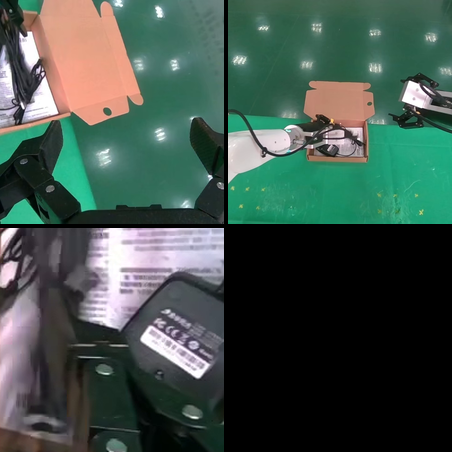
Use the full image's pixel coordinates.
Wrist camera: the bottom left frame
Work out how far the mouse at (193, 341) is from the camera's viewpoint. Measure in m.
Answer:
About 0.230 meters from the camera.
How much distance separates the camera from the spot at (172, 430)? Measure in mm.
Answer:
It's 116 millimeters away.
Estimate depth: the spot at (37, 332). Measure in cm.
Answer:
Roughly 28.5 centimeters.
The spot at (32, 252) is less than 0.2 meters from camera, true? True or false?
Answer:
False.
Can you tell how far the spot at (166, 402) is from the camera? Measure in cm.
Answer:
It's 12.1 centimeters away.
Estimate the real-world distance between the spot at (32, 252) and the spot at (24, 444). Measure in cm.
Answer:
I'd say 11.4 centimeters.
